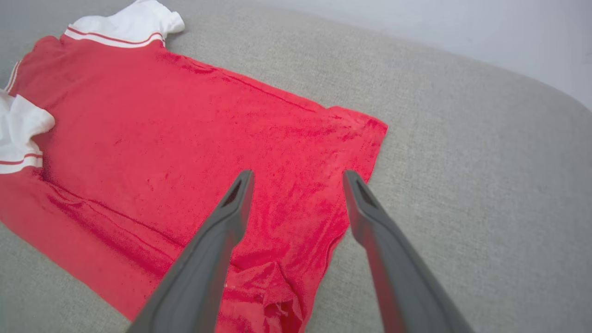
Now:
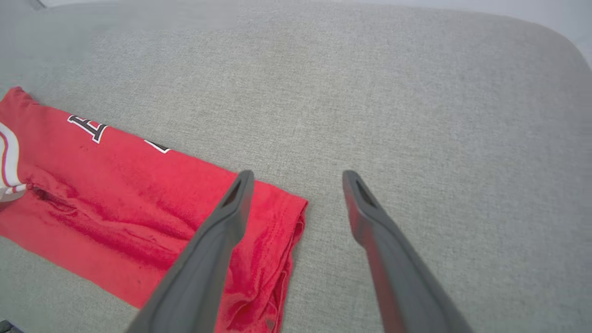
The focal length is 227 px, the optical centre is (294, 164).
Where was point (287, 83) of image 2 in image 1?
[329, 106]
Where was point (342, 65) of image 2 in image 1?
[387, 99]
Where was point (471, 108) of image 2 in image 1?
[508, 169]
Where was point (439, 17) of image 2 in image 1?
[481, 70]
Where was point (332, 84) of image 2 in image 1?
[375, 117]
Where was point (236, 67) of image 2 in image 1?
[277, 79]
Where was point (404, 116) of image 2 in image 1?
[444, 164]
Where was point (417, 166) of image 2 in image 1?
[454, 219]
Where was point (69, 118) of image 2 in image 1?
moved
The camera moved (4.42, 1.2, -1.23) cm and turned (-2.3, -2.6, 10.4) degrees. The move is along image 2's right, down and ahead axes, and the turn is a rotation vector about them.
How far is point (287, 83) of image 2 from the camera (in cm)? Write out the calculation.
In image 1: (329, 106)
Lens distortion: small
Without the rotation = (329, 106) rotated by (2.3, 2.6, -10.4) degrees = (328, 89)
Disparity in x = 328 - 287 = 41 px
Pixels from centre = 328 - 294 = 34 px
Depth = (focal length * move right - pixels from centre * move ahead) / disparity = (227 * 4.42 - 34 * (-1.23)) / 41 = (1003.34 - (-41.82)) / 41 = 1045.16 / 41 = 25.5 cm
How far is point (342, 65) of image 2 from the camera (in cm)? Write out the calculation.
In image 1: (387, 99)
Lens distortion: small
Without the rotation = (387, 99) rotated by (2.3, 2.6, -10.4) degrees = (386, 70)
Disparity in x = 386 - 342 = 44 px
Pixels from centre = 386 - 294 = 92 px
Depth = (focal length * move right - pixels from centre * move ahead) / disparity = (227 * 4.42 - 92 * (-1.23)) / 44 = (1003.34 - (-113.16)) / 44 = 1116.5 / 44 = 25.4 cm
